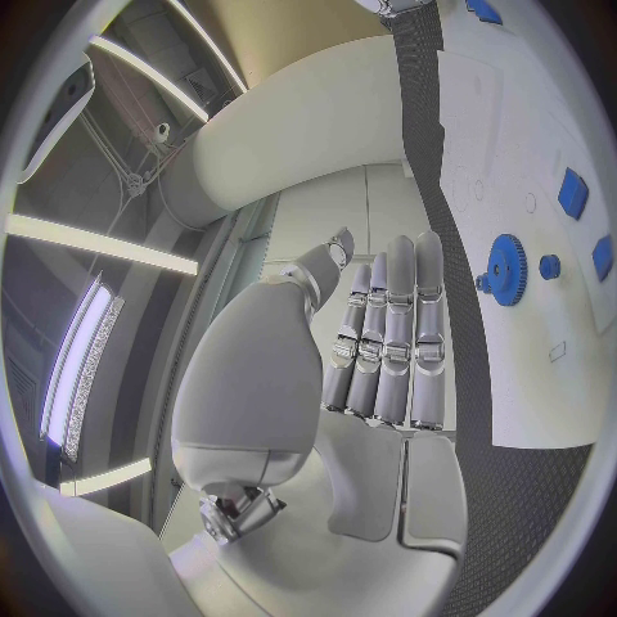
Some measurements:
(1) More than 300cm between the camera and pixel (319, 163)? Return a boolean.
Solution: False
